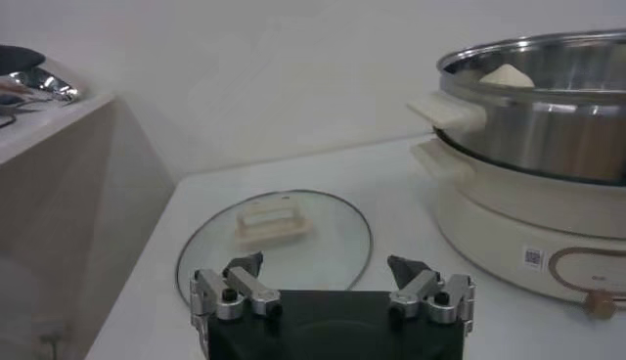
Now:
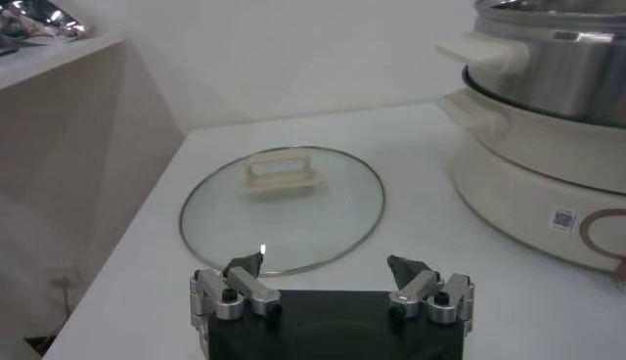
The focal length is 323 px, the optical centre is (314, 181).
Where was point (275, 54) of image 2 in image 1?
[260, 103]
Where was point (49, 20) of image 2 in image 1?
[42, 86]
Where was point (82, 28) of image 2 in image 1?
[76, 92]
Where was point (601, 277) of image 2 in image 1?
[574, 308]
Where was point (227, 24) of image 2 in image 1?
[213, 79]
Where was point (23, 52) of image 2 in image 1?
[21, 121]
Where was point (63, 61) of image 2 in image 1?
[58, 127]
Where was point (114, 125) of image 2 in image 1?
[106, 177]
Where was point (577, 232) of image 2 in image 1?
[547, 268]
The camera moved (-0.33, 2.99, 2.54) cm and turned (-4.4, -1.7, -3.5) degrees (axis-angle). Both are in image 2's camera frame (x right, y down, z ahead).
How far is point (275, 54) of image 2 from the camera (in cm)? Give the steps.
In image 1: (260, 103)
Lens distortion: small
Without the rotation = (260, 103) rotated by (4.4, 1.7, 3.5) degrees = (274, 74)
Disparity in y = 74 - 54 = 20 px
Pixels from centre = 74 - 181 = -107 px
Depth = (focal length * move down - pixels from centre * move ahead) / disparity = (323 * 2.99 - (-107) * 2.54) / 20 = (965.77 - (-271.78)) / 20 = 1237.55 / 20 = 61.9 cm
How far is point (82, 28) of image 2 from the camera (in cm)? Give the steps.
In image 1: (76, 92)
Lens distortion: small
Without the rotation = (76, 92) rotated by (4.4, 1.7, 3.5) degrees = (91, 53)
Disparity in y = 53 - 28 = 25 px
Pixels from centre = 53 - 181 = -128 px
Depth = (focal length * move down - pixels from centre * move ahead) / disparity = (323 * 2.99 - (-128) * 2.54) / 25 = (965.77 - (-325.12)) / 25 = 1290.89 / 25 = 51.6 cm
